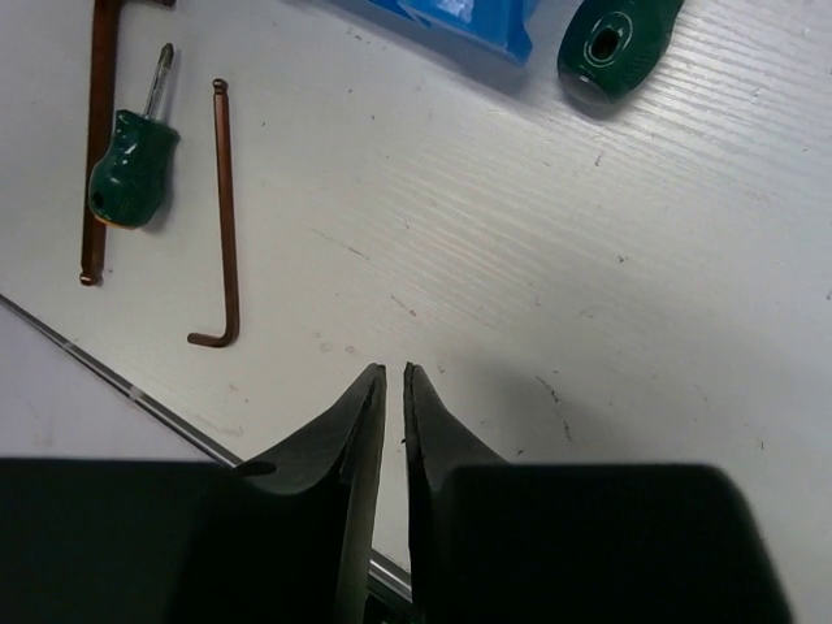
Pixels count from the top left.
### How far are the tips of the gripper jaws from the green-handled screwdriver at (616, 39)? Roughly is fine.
13 cm

